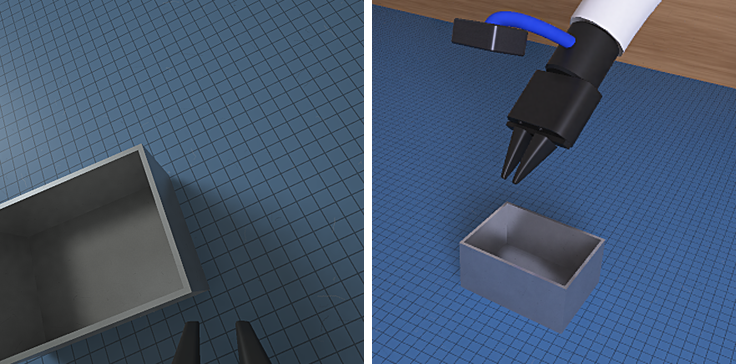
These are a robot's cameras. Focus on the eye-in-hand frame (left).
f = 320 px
The range from the camera to the bin located at x=75, y=260 is 22 cm.
The range from the camera to the surface at x=322, y=73 is 22 cm.
Seen from the camera, the surface at x=265, y=305 lies at a depth of 19 cm.
Seen from the camera, the surface at x=52, y=246 lies at a depth of 23 cm.
Seen from the camera, the surface at x=182, y=64 lies at a depth of 25 cm.
The depth of the surface at x=262, y=17 exceeds that of the surface at x=73, y=195 by 5 cm.
The 3D distance between the surface at x=52, y=246 and the bin located at x=75, y=260 comes to 2 cm.
